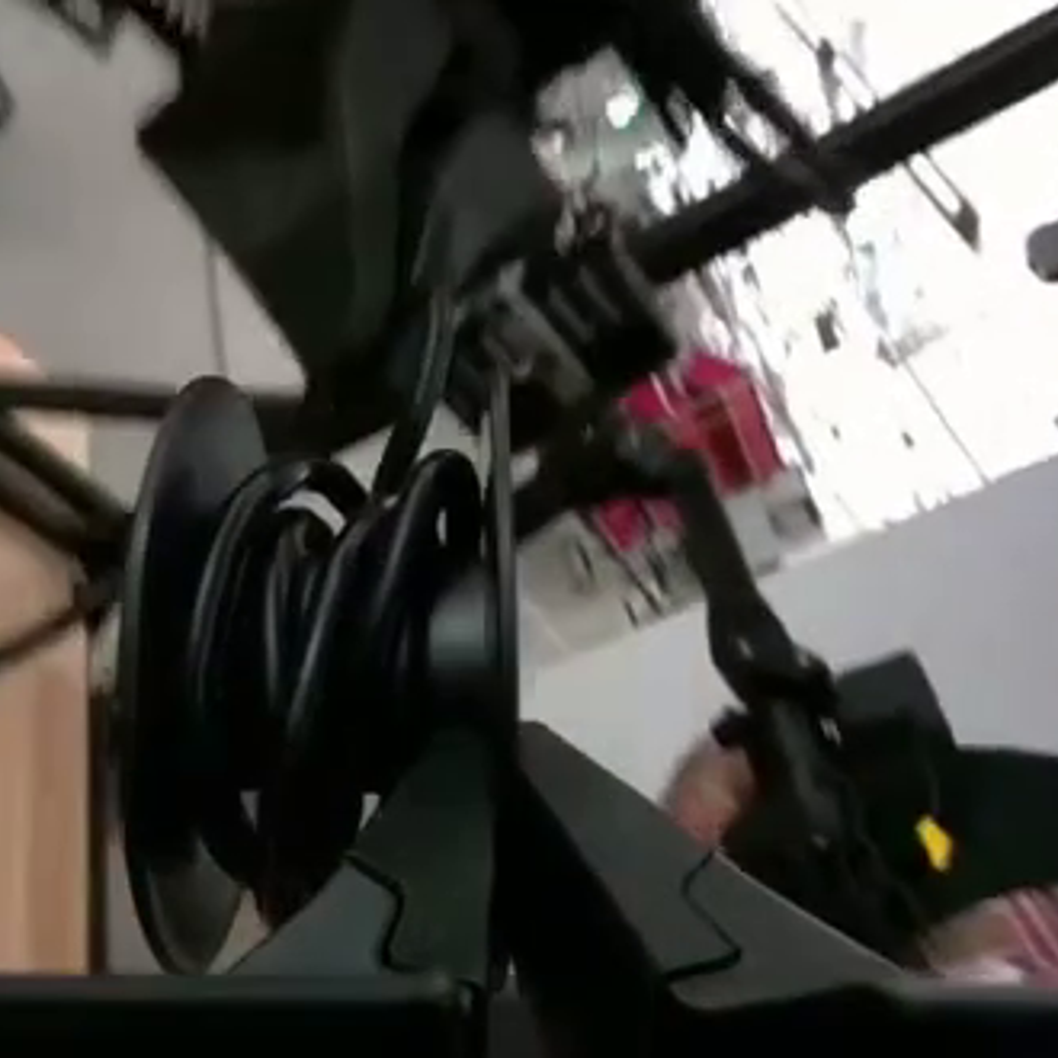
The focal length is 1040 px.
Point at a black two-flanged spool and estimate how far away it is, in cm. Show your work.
Pixel: (312, 639)
Edge pixels: (120, 671), (498, 690)
Span in the image = sqrt((498 - 120)^2 + (690 - 671)^2) = 378 px
Actual span: about 3.9 cm
Distance from the camera = focal length * actual span / span in the image = 1040 * 3.9 / 378 = 10.7 cm
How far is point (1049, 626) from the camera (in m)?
3.255
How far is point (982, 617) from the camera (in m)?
3.367
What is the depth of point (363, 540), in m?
0.115
